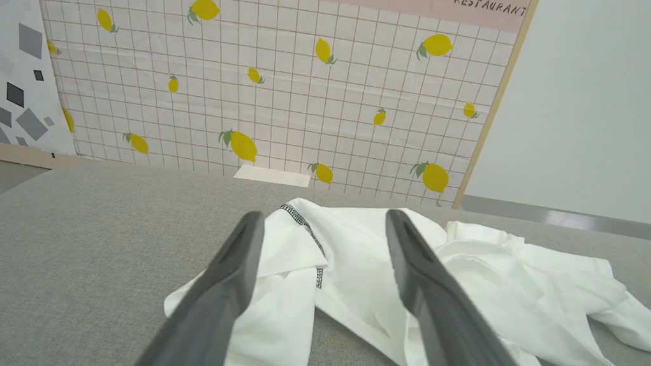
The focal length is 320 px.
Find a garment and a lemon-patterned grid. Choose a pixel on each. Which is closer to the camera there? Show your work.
Garment: pixel (534, 287), depth ≈ 26.7 cm
Lemon-patterned grid: pixel (302, 102), depth ≈ 89.3 cm
Comparison: 26.7 < 89.3
Closer: garment
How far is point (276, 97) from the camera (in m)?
0.894
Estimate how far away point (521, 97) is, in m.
0.971
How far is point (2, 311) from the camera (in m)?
0.235
